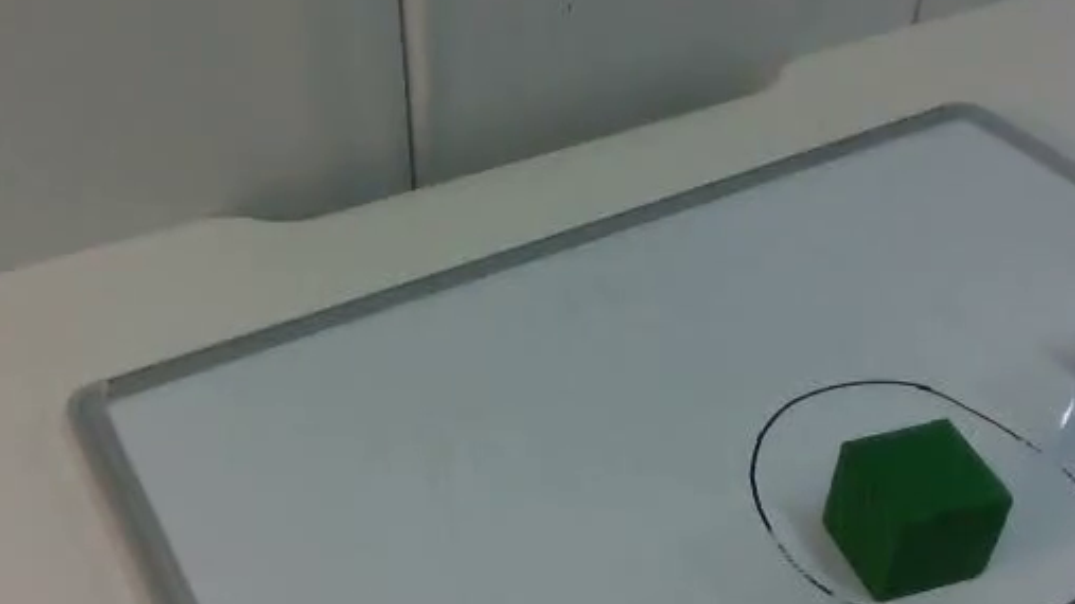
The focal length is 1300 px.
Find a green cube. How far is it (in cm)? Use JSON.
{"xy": [917, 511], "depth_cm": 51.4}
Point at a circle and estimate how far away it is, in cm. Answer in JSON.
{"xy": [1056, 545], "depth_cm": 56.4}
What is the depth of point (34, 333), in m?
0.691
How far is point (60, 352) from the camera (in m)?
0.678
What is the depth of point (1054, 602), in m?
0.541
